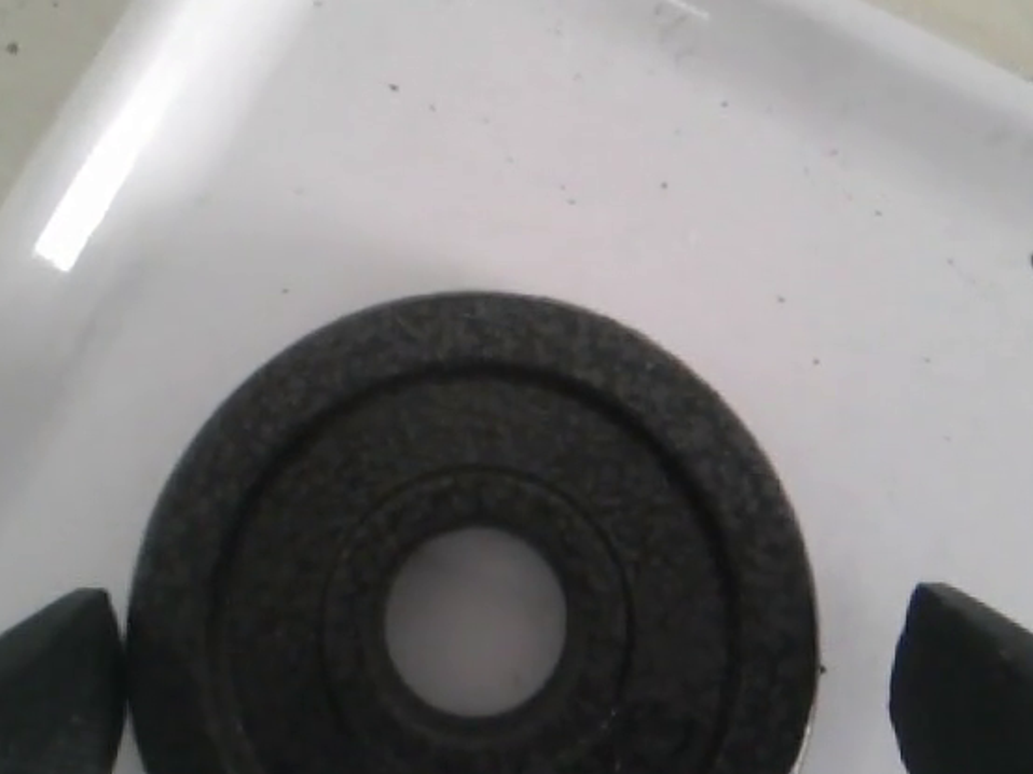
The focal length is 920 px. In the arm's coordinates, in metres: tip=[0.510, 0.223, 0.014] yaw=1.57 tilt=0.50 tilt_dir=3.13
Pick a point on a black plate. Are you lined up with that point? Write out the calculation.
Black plate: pixel (487, 745)
Going straight down, the gripper lands at: (512, 640)
Error right in the image ≈ -0.003 m
Error up in the image ≈ -0.011 m
Image right, in the arm's axes = (cos(yaw), sin(yaw)) = (cos(1.57), sin(1.57)) = (0.001, 1.000)
Image up, in the arm's axes = (-sin(yaw), cos(yaw)) = (-1.000, 0.001)
Move = error right · image right + error up · image up = -0.003 · (0.001, 1.000) + (-0.011) · (-1.000, 0.001) = (0.011, -0.003) m
New position = tip + move = (0.510, 0.223) + (0.011, -0.003) = (0.521, 0.220) m
Distance to move = √(0.011² + (-0.003)²) = 0.011 m
Lined up (within 0.02 m)? 0.011 < 0.02, so yes
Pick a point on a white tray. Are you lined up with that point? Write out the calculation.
White tray: pixel (487, 165)
Going straight down, the gripper lands at: (512, 640)
Error right in the image ≈ -0.005 m
Error up in the image ≈ 0.074 m
Image right, in the arm's axes = (cos(yaw), sin(yaw)) = (cos(1.57), sin(1.57)) = (0.001, 1.000)
Image up, in the arm's axes = (-sin(yaw), cos(yaw)) = (-1.000, 0.001)
Move = error right · image right + error up · image up = -0.005 · (0.001, 1.000) + 0.074 · (-1.000, 0.001) = (-0.074, -0.005) m
New position = tip + move = (0.510, 0.223) + (-0.074, -0.005) = (0.436, 0.218) m
Distance to move = √((-0.074)² + (-0.005)²) = 0.074 m
Lined up (within 0.02 m)? 0.074 ≥ 0.02, so no
